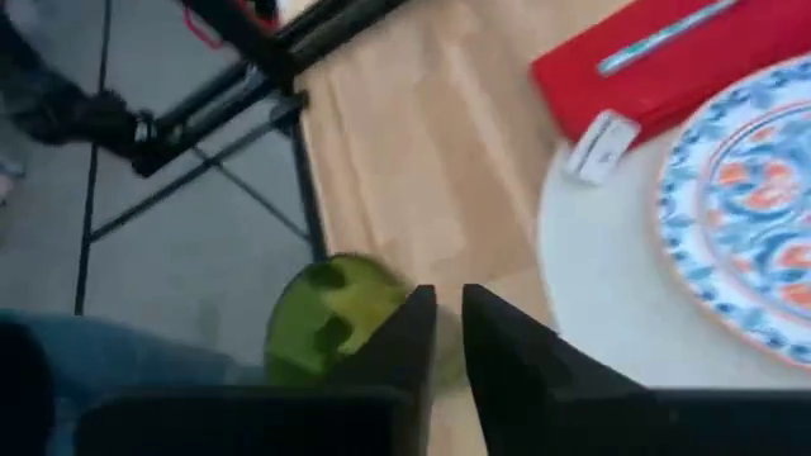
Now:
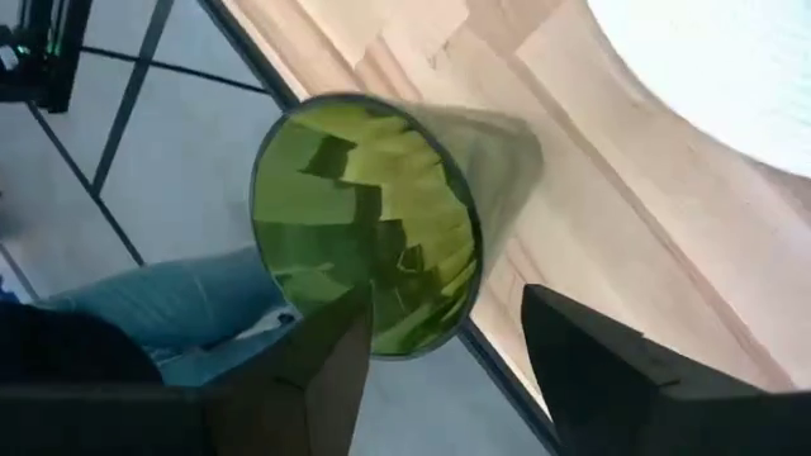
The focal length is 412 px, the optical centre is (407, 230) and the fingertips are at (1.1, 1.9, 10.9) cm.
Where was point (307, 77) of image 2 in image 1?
[339, 235]
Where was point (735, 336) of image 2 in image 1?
out of view
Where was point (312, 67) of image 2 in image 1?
[348, 232]
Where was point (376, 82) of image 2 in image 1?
[390, 262]
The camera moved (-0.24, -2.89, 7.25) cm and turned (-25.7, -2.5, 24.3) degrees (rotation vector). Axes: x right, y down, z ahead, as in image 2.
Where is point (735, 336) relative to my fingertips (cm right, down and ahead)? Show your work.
Match in image 1: out of view, so can't triangulate
Estimated depth ≈ 22.3 cm
Right of the camera ≈ 18.0 cm
Down from the camera ≈ 5.8 cm
From the fingertips = (right, down, depth) − fingertips = (18.0, 5.8, 22.3) − (1.1, 1.9, 10.9) = (16.9, 3.9, 11.4) cm
Would closing now pinch that exact spot? no
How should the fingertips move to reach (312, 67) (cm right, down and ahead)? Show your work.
Match in image 1: (348, 232)
Lens distortion: small, but the point shifts too little to triangulate reliably
Estimated depth ≈ 29.7 cm
Right of the camera = (x − centre x) × depth ÷ focal length = (312 − 407) × 29.7 ÷ 412 = -6.8 cm
Down from the camera = (y − centre y) × depth ÷ focal length = (67 − 230) × 29.7 ÷ 412 = -11.8 cm
From the fingertips = (right, down, depth) − fingertips = (-6.8, -11.8, 29.7) − (1.1, 1.9, 10.9) = (-7.9, -13.7, 18.8) cm
Would closing now pinch that exact spot? no
